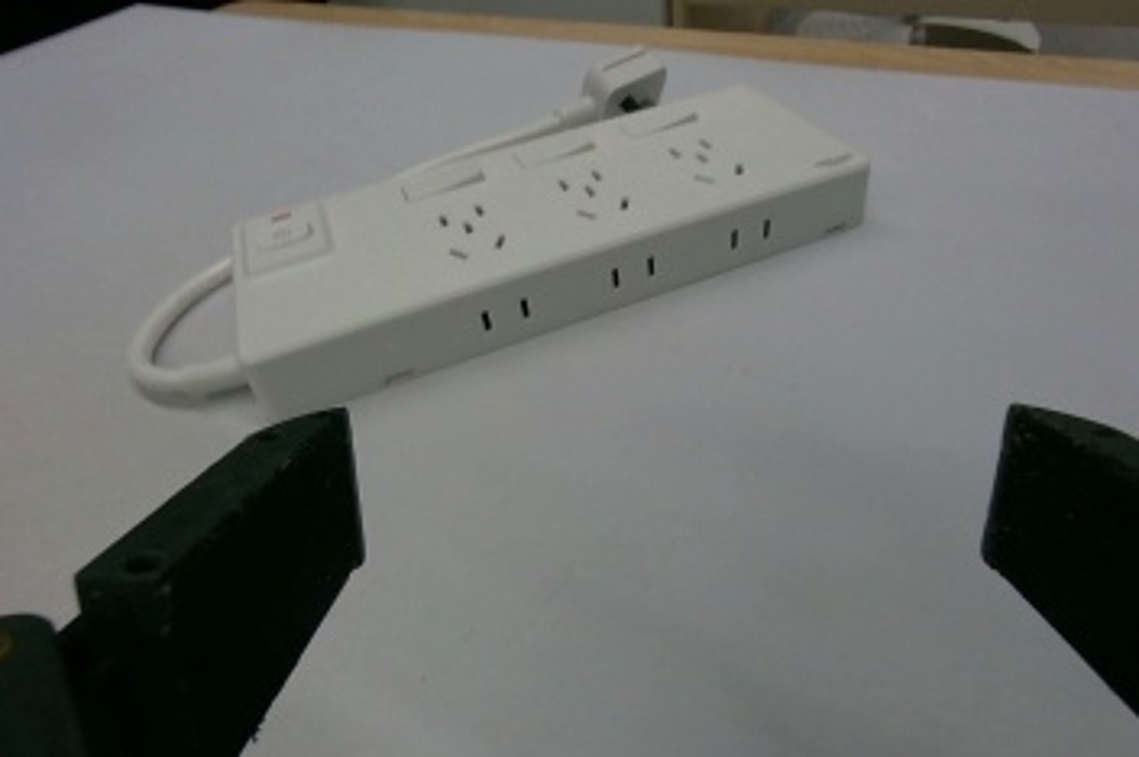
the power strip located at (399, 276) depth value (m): 0.217
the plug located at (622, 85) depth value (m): 0.297
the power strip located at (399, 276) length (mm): 210
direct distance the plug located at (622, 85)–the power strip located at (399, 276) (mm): 142
